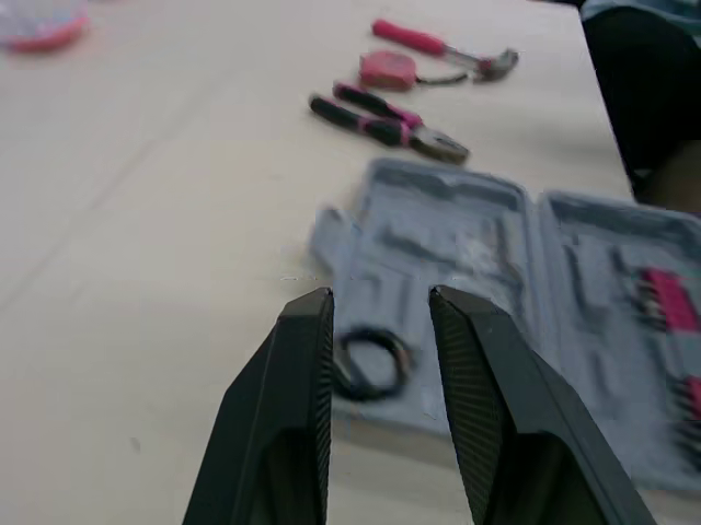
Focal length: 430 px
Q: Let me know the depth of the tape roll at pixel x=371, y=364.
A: 0.223 m
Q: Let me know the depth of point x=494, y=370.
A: 0.065 m
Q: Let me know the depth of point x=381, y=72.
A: 0.434 m
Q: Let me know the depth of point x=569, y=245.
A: 0.288 m
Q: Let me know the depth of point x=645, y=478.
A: 0.190 m
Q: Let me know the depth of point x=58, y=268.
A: 0.272 m
